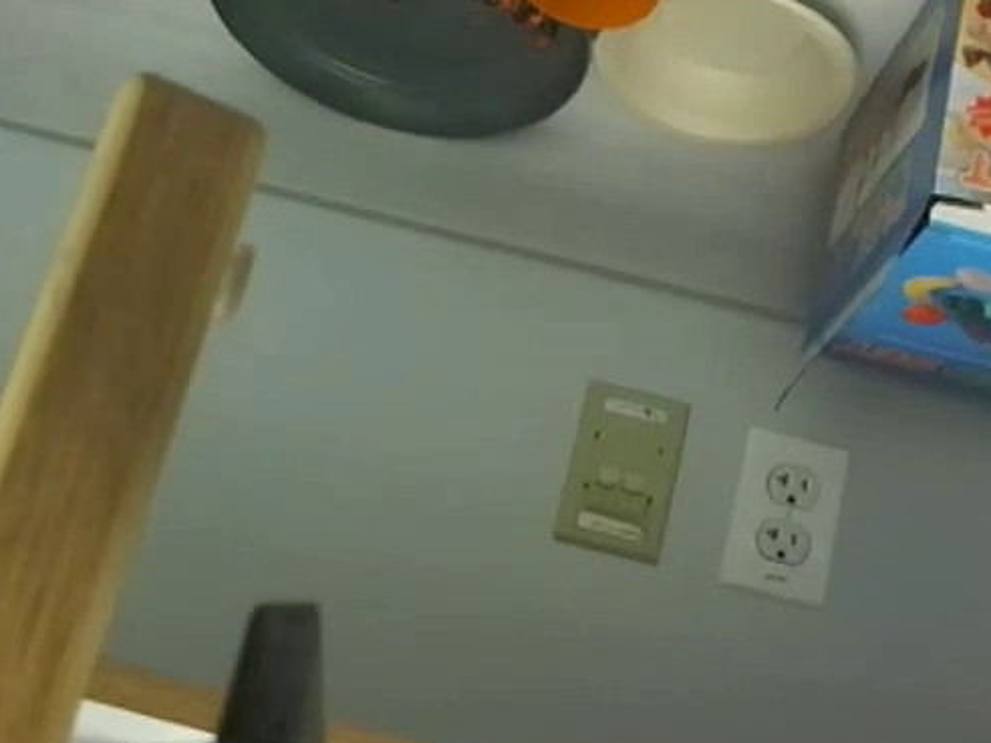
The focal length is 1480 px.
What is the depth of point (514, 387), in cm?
101.6
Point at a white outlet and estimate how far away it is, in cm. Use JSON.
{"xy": [778, 560], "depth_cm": 97.4}
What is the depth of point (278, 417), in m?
1.00
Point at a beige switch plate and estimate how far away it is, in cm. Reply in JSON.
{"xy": [617, 494], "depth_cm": 98.8}
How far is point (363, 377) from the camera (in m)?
1.02
